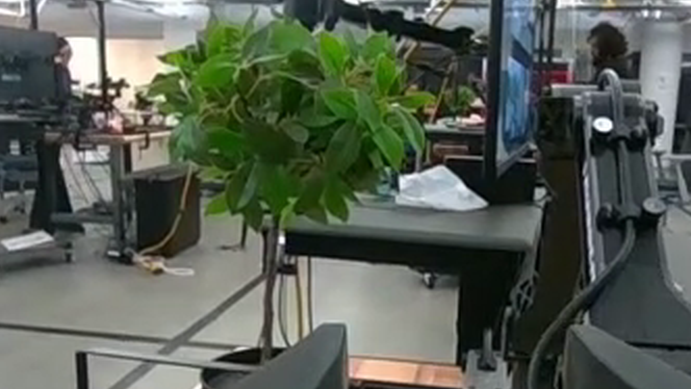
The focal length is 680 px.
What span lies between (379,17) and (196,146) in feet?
2.42

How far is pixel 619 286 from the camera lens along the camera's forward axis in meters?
0.34

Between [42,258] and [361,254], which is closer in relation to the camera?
[361,254]

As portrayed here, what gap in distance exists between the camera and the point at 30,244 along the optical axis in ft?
14.06

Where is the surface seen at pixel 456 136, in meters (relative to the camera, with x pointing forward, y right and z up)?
(1.363, 0.227, 0.117)

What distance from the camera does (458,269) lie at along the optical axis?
1.06 metres

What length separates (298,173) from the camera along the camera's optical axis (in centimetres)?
53.4

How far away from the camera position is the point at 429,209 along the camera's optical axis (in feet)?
4.08

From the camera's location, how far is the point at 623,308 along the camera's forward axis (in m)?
0.33

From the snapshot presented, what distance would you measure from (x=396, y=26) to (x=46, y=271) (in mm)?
3724

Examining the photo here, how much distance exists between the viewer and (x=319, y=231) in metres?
1.12

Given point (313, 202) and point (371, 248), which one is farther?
point (371, 248)

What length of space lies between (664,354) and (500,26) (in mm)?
730

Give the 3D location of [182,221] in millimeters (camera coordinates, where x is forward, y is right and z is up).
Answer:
(4620, -1086, -188)

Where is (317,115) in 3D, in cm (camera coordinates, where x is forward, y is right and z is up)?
(52.3, -2.0, 6.0)

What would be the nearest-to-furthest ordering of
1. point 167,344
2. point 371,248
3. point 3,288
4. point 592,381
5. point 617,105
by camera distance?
point 592,381 < point 617,105 < point 371,248 < point 167,344 < point 3,288

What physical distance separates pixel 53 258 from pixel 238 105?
4470 millimetres

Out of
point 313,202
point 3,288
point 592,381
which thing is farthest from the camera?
point 3,288

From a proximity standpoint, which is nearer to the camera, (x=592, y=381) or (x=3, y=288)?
(x=592, y=381)

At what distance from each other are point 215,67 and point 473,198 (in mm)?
809

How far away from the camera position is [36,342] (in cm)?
317.7

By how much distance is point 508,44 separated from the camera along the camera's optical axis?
1.03 meters

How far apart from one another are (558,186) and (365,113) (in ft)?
0.52
